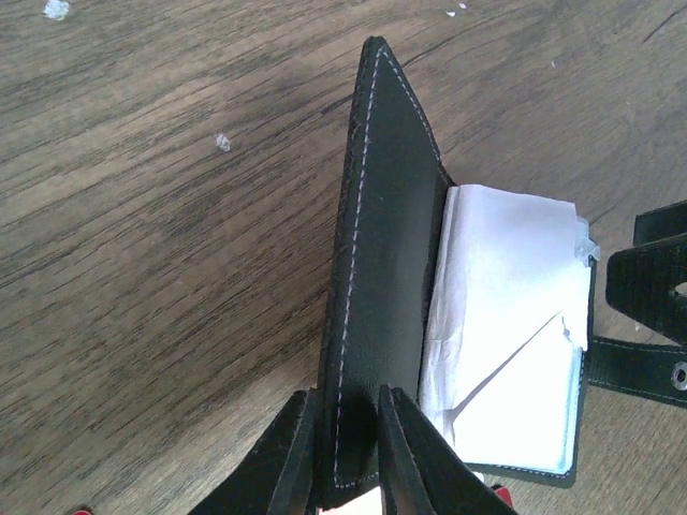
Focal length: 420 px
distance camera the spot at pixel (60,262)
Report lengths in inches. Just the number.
4.9

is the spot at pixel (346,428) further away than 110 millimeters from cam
no

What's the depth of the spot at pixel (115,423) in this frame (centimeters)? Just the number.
12.3

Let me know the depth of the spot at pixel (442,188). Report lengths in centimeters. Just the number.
15.5

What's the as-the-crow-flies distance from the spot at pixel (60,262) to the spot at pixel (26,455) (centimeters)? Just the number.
5.4

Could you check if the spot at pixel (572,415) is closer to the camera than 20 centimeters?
yes

